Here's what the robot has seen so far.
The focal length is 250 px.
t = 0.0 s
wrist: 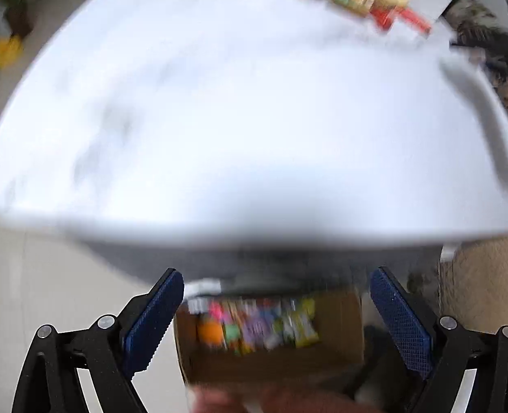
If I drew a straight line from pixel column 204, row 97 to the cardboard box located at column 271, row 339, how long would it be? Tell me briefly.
711 millimeters or so.
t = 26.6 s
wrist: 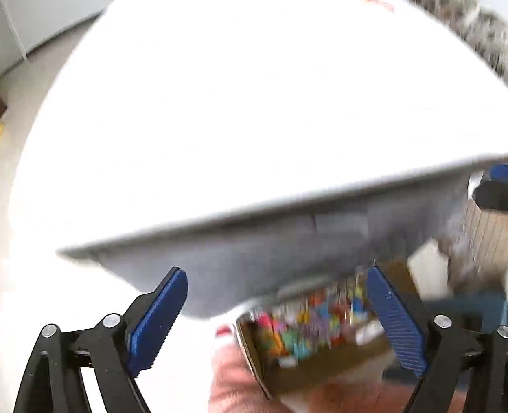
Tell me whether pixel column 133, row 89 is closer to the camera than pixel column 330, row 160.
No.
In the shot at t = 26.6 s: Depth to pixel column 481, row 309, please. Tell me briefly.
About 406 millimeters.
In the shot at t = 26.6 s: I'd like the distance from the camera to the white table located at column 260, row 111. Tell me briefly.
191 millimeters or so.
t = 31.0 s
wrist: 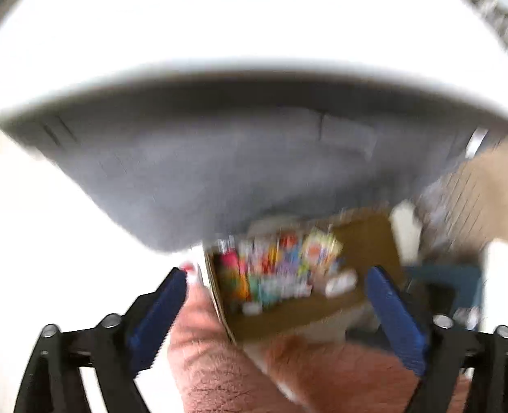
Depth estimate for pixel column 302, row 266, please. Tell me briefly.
I'd say 681 millimeters.
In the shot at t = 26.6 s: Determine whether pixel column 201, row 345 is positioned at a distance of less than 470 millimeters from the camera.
No.
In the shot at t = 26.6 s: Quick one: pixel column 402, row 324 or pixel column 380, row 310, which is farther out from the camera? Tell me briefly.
It's pixel column 380, row 310.
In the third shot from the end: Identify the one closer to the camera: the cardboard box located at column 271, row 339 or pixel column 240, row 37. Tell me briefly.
That would be pixel column 240, row 37.
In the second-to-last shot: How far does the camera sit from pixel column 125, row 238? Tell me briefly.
Roughly 156 millimeters.
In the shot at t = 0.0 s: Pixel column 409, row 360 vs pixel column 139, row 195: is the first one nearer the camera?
Yes.
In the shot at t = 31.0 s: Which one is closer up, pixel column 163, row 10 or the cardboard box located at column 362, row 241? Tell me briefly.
pixel column 163, row 10
